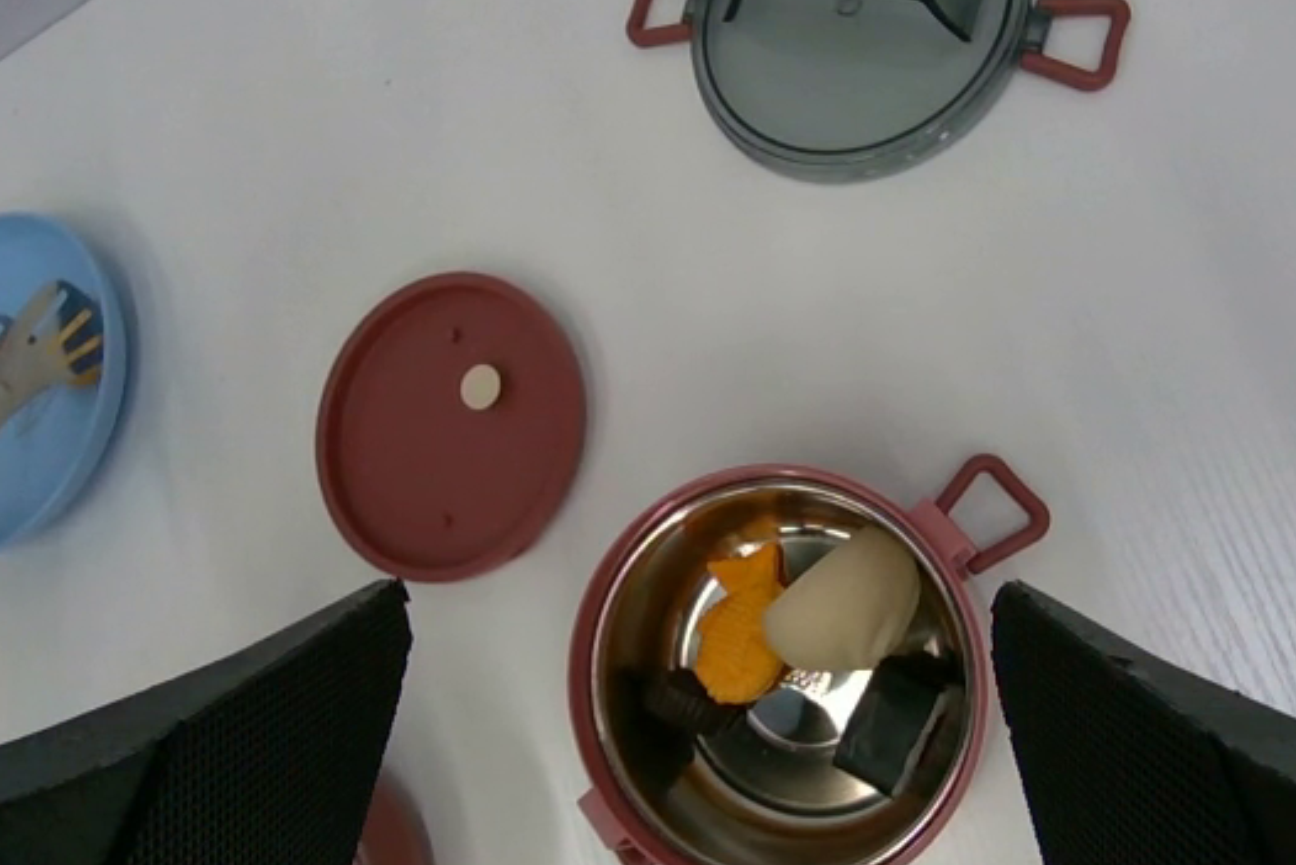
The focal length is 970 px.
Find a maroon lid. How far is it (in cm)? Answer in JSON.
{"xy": [439, 484], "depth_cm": 45.0}
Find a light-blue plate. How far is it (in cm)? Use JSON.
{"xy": [13, 489], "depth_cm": 54.4}
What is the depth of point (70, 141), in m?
0.584
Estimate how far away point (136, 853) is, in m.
0.078
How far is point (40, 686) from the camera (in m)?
0.521
